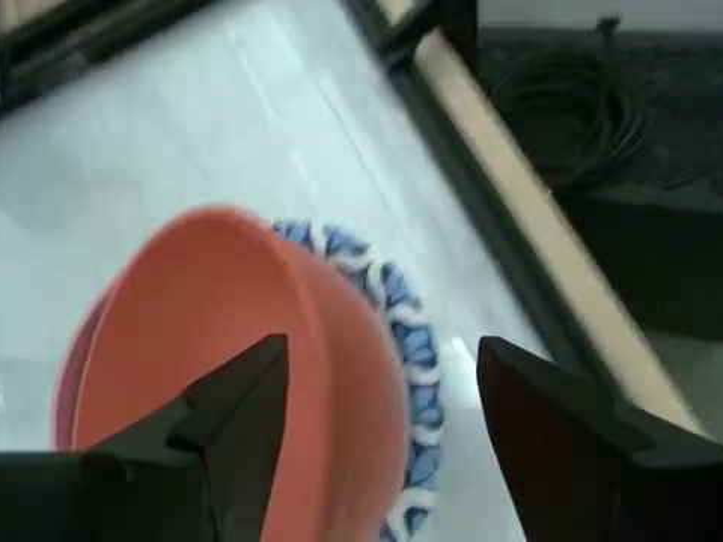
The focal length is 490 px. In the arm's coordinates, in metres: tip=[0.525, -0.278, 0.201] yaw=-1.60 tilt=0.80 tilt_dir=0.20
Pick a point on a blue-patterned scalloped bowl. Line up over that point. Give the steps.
Blue-patterned scalloped bowl: pixel (377, 277)
Where the gripper would land: (420, 417)
Error right in the image ≈ -0.016 m
Error up in the image ≈ 0.063 m
Image right, in the arm's axes = (cos(yaw), sin(yaw)) = (cos(-1.60), sin(-1.60)) = (-0.029, -1.000)
Image up, in the arm's axes = (-sin(yaw), cos(yaw)) = (1.000, -0.029)
Move = error right * image right + error up * image up = -0.016 * (-0.029, -1.000) + 0.063 * (1.000, -0.029) = (0.063, 0.014) m
Goal = tip + move = (0.525, -0.278) + (0.063, 0.014) = (0.588, -0.264) m
Distance to move = sqrt(0.063^2 + 0.014^2) = 0.065 m
Lined up already (within 0.02 m)? 0.065 >= 0.02, so no
